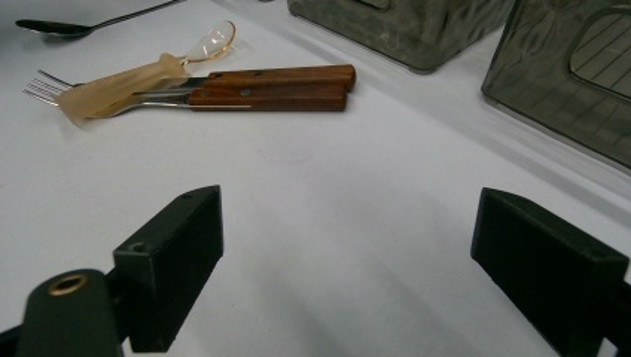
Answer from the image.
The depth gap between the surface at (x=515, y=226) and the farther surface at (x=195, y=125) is 4.7 inches.
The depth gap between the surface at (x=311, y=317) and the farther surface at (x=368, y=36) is 4.1 inches.
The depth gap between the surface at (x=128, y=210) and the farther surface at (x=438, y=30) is 1.1 inches.
